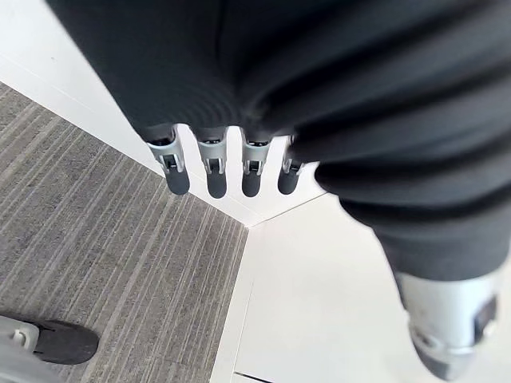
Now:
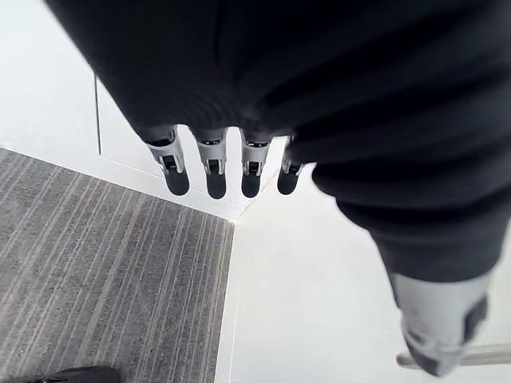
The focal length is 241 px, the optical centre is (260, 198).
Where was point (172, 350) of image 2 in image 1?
[184, 334]
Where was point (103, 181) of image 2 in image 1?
[144, 167]
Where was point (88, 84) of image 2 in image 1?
hidden
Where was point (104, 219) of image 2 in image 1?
[141, 205]
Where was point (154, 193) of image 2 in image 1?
hidden
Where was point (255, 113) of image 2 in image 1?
on the gripper
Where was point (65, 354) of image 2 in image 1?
[96, 324]
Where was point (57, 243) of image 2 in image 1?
[99, 220]
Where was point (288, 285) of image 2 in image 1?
[311, 307]
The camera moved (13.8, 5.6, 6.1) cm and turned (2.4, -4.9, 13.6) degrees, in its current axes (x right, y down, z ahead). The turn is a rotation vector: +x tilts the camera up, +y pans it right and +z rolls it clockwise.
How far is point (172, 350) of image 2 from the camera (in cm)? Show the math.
Match in image 1: (184, 334)
Lens distortion: small
Corrected for the turn = (184, 334) rotated by (-2.4, 4.9, -13.6) degrees = (239, 357)
Disparity in x = 239 − 172 = 67 px
Pixels from centre = 239 − 260 = -21 px
Depth = (focal length × move right − pixels from centre × move ahead) ÷ disparity = (241 × 13.8 − (-21) × 6.1) ÷ 67 = (3325.8 − (-128.1)) ÷ 67 = 3453.9 ÷ 67 = 51.6 cm
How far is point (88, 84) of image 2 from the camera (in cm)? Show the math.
Match in image 1: hidden, so can't triangulate
Estimated depth ≈ 40.5 cm
